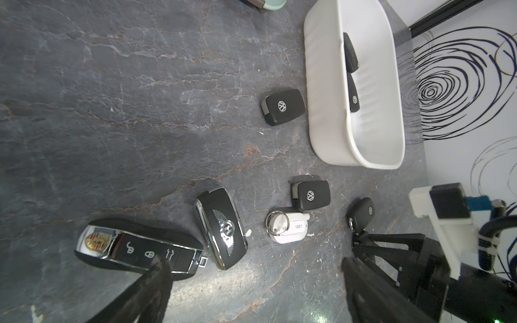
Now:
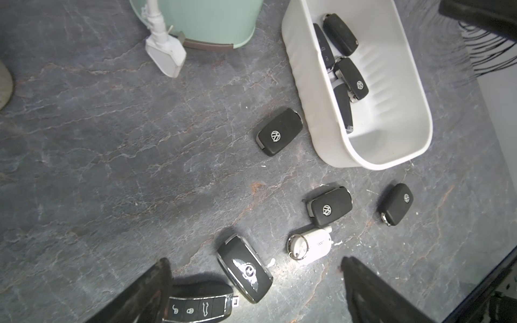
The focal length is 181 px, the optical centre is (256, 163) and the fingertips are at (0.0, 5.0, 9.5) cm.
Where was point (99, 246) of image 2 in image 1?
[41, 139]
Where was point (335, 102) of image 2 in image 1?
[346, 92]
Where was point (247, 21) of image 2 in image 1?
out of view
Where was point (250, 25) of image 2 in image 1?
out of view
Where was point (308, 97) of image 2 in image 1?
[315, 87]
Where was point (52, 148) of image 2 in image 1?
out of view
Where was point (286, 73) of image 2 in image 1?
[298, 60]
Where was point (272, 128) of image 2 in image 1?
[280, 98]
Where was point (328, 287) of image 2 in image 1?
[293, 276]
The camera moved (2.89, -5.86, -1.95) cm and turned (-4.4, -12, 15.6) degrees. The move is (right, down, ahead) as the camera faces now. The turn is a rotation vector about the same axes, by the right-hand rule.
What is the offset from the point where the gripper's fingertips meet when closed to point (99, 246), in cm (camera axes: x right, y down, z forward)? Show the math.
In image 1: (41, 139)
Lens distortion: small, but non-square pixels can throw off triangulation
Depth by eye: about 15.9 cm
Right of the camera: about -13.8 cm
Down from the camera: about 6.9 cm
From the fingertips = (right, down, depth) - fingertips = (-13.8, 6.9, 15.9) - (0.0, 5.0, 9.5) = (-13.8, 1.9, 6.4) cm
Between the fingers? no
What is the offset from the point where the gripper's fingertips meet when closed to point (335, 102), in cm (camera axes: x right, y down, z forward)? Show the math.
In image 1: (346, 92)
Lens distortion: small
With the camera's turn undone = (346, 92) rotated by (4.4, 12, -15.6) degrees = (374, 33)
Disparity in y = 33 - 102 = -69 px
Pixels from centre = 33 - 163 = -130 px
Depth = (focal length * move down - pixels from centre * move ahead) / disparity = (181 * (-5.86) - (-130) * (-1.95)) / (-69) = (-1060.66 - 253.5) / (-69) = -1314.16 / (-69) = 19.0 cm
Right of the camera: about 8.3 cm
Down from the camera: about -5.9 cm
From the fingertips = (right, down, depth) - fingertips = (8.3, -5.9, 19.0) - (0.0, 5.0, 9.5) = (8.3, -10.9, 9.5) cm
Between the fingers? no
